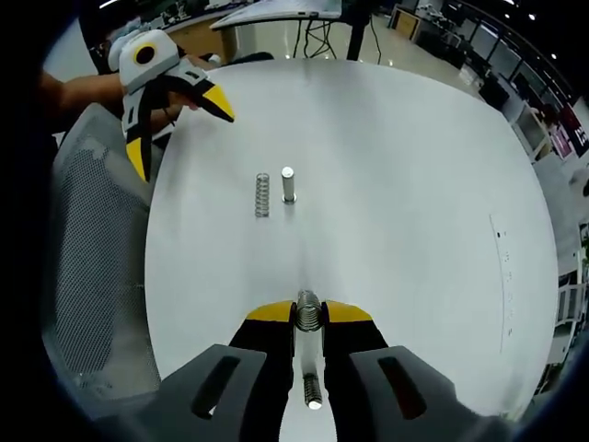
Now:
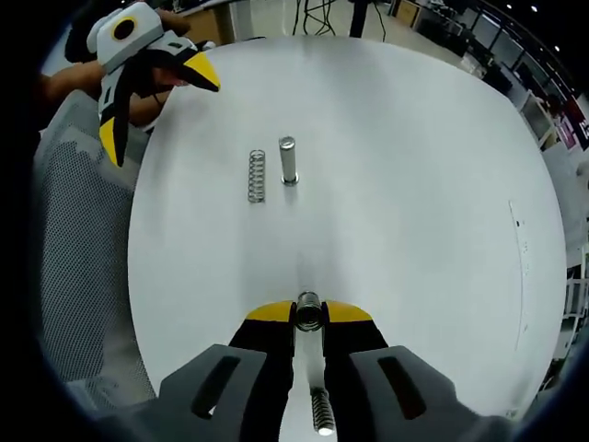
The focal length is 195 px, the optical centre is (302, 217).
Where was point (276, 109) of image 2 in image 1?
[279, 133]
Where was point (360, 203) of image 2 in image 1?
[348, 219]
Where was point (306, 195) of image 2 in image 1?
[304, 212]
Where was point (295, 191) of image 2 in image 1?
[294, 208]
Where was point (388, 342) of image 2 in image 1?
hidden
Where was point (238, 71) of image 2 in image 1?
[245, 93]
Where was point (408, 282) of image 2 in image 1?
[388, 286]
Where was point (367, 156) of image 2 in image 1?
[356, 178]
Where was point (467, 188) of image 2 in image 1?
[448, 204]
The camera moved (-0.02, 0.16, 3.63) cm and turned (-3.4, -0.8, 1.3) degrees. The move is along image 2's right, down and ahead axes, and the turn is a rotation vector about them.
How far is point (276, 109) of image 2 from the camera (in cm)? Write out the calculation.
In image 1: (279, 133)
Lens distortion: too large to triangulate
Estimated depth ≈ 21.7 cm
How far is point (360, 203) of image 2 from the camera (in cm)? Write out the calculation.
In image 1: (348, 219)
Lens distortion: small
Corrected for the turn = (348, 219) rotated by (3.4, 0.8, -1.3) degrees = (351, 206)
Parallax in x = 351 - 360 = -9 px, too small to triangulate
Estimated depth ≈ 18.0 cm
